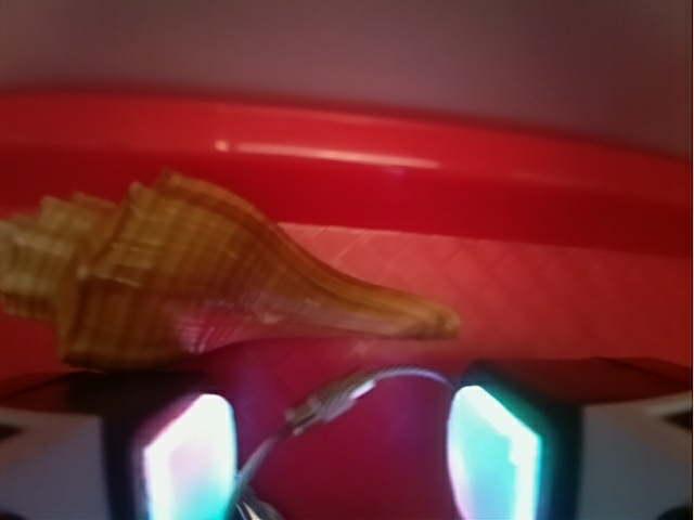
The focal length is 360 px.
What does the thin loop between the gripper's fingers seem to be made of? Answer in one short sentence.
It seems to be made of metal wire.
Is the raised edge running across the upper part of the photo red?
Yes, it's red.
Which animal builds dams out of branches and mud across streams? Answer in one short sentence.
Beavers build dams out of branches and mud.
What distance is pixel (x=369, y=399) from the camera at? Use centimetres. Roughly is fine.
Around 8 centimeters
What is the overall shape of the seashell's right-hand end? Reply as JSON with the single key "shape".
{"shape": "long and tapering"}
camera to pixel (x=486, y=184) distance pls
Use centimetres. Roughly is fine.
Around 7 centimeters
